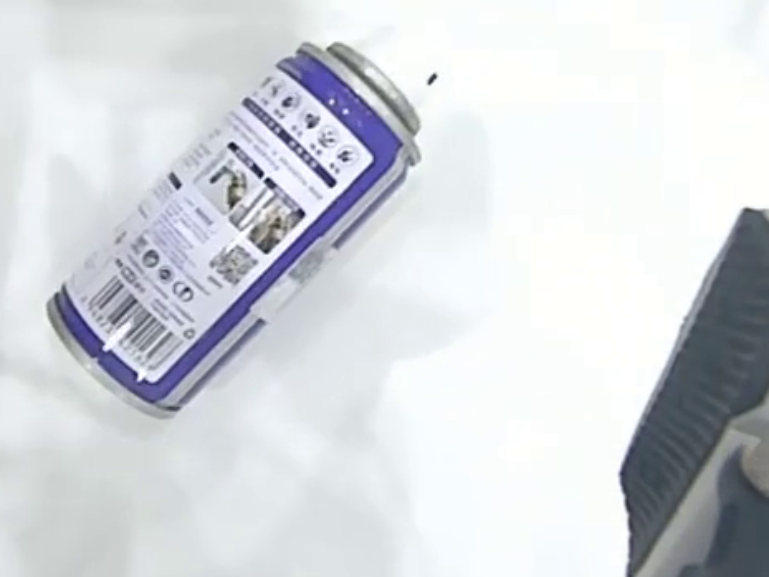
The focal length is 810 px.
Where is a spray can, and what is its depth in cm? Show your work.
Position in the image: (238, 227)
Edges: (94, 374), (384, 77)
Span in pixels = √((384 - 94)² + (374 - 77)²) = 415 px
Actual span ≈ 9.7 cm
Distance = focal length × actual span / span in pixels = 810 × 9.7 / 415 = 18.9 cm
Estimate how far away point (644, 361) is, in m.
0.242
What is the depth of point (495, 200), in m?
0.236
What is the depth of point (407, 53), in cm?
23.2
